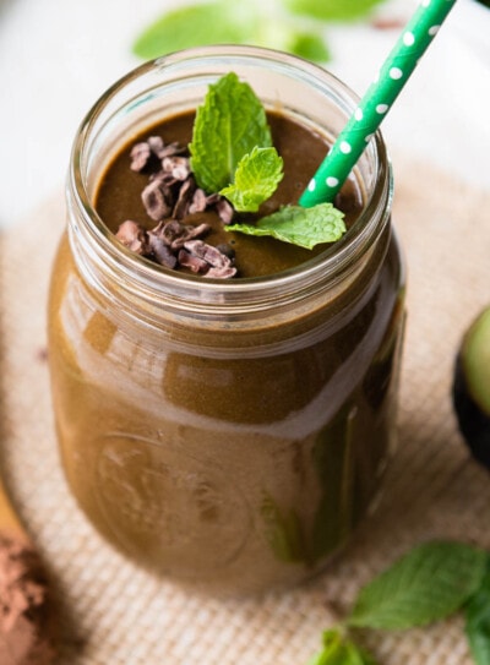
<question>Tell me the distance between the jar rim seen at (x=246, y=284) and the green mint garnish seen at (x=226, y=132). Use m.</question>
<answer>0.048 meters</answer>
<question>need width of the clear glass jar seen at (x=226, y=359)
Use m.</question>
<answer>0.080 meters</answer>
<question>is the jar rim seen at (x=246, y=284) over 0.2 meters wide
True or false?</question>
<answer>false</answer>
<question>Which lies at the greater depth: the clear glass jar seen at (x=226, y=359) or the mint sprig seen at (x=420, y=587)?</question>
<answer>the mint sprig</answer>
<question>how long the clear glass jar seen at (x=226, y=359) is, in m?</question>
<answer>0.124 meters</answer>
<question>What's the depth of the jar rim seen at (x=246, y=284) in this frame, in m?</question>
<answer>0.354 meters</answer>
